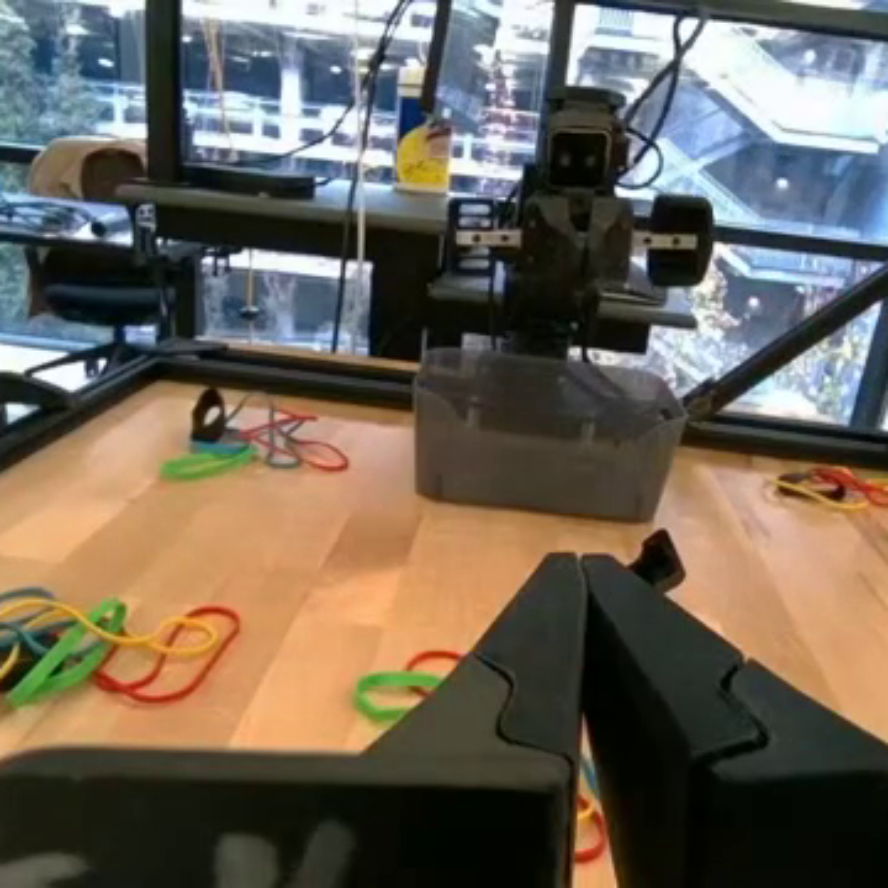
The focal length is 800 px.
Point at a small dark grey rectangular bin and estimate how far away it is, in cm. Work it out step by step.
Location: (551, 432)
Edges: (416, 421), (673, 449)
Size in pixels = sqrt((673 - 416)^2 + (449 - 421)^2) = 259 px
Physical size ≈ 18.1 cm
Depth = focal length * physical size / size in pixels = 800 * 18.1 / 259 = 55.9 cm
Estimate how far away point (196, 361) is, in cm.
77.6
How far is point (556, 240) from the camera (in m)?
0.54
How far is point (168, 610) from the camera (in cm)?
41.2
